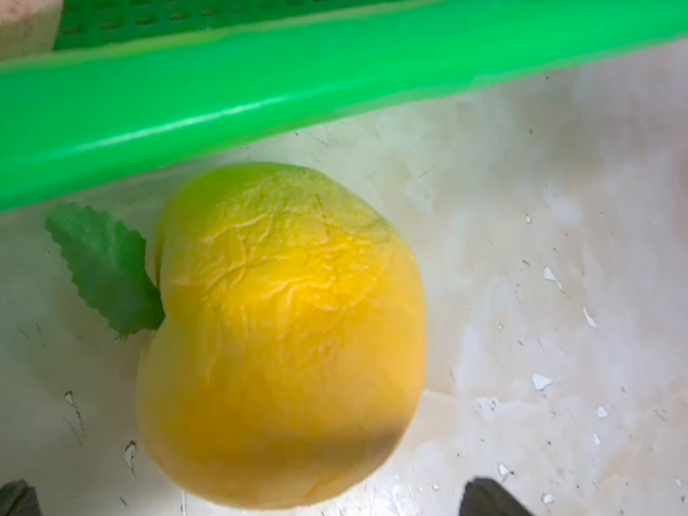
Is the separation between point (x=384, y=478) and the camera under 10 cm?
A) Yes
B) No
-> B) No
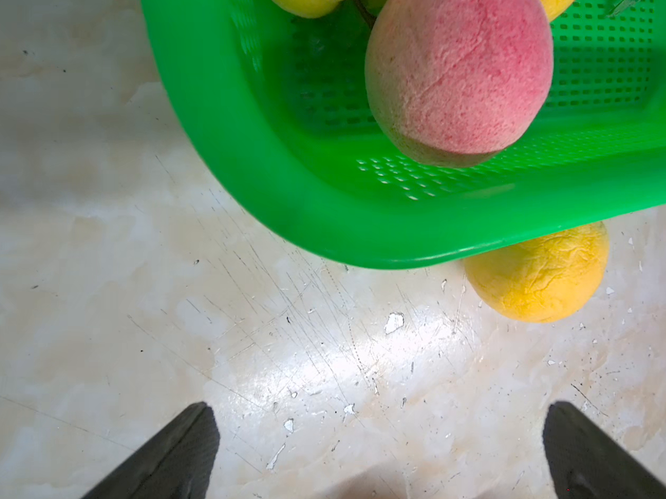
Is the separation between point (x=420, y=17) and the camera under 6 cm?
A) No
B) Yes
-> A) No
